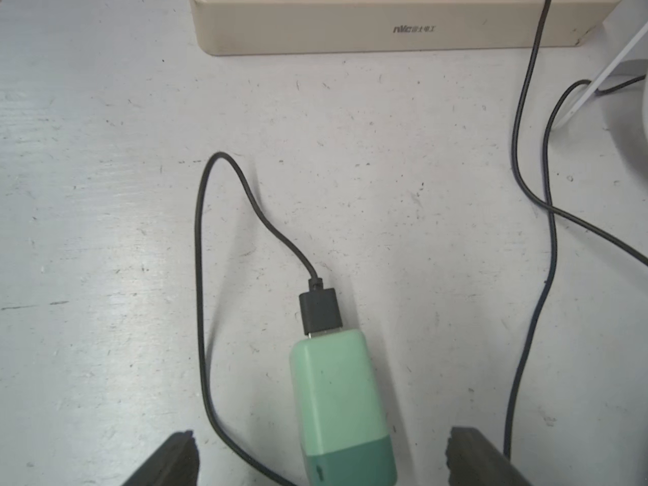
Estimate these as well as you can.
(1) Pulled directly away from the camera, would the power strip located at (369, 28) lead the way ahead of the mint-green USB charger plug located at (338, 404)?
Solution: Yes.
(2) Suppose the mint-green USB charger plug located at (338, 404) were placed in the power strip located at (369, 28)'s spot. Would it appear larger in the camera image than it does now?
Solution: No.
